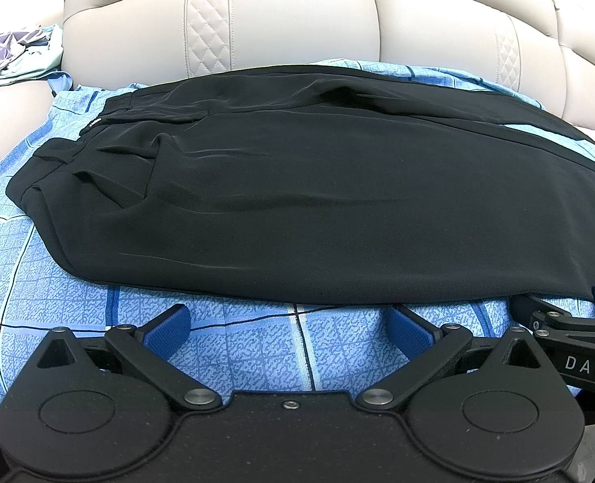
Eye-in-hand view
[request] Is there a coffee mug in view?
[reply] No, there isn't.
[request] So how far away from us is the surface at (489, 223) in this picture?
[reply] Approx. 19.0 centimetres
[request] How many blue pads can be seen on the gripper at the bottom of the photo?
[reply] Two blue pads can be seen on the gripper.
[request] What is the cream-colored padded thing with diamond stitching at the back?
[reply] It looks like the backrest of a sofa.
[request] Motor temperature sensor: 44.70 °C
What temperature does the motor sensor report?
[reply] 44.70 °C
